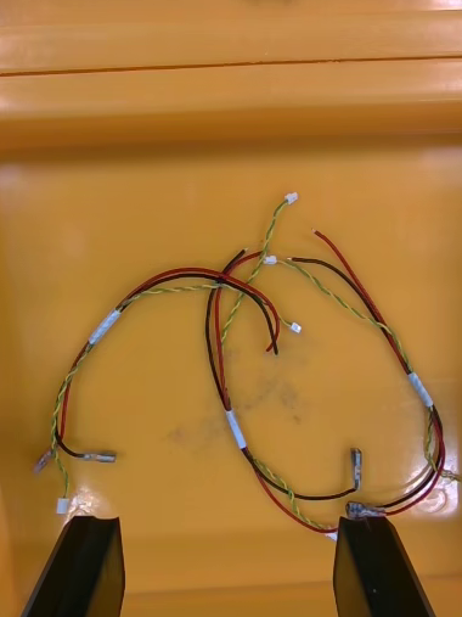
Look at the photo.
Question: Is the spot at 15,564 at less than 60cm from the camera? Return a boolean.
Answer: true

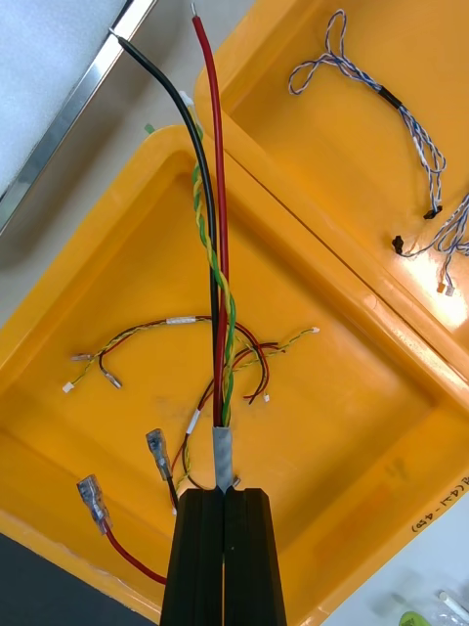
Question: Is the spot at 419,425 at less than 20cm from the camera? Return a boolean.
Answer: false

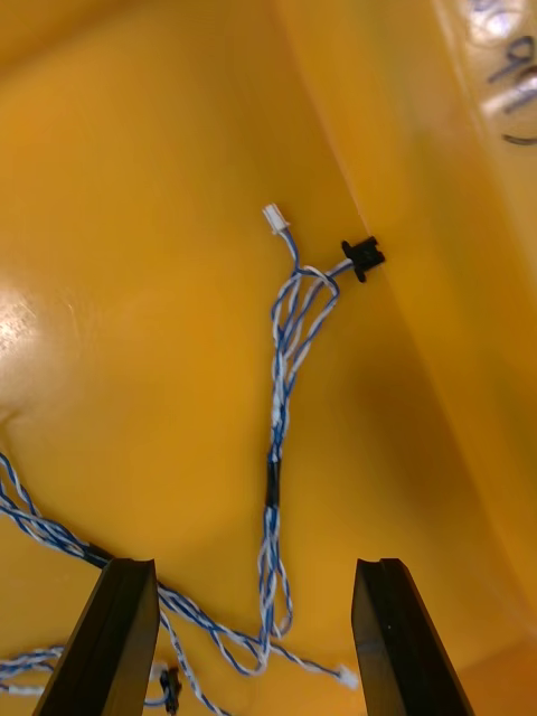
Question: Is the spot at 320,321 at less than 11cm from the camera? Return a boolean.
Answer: false

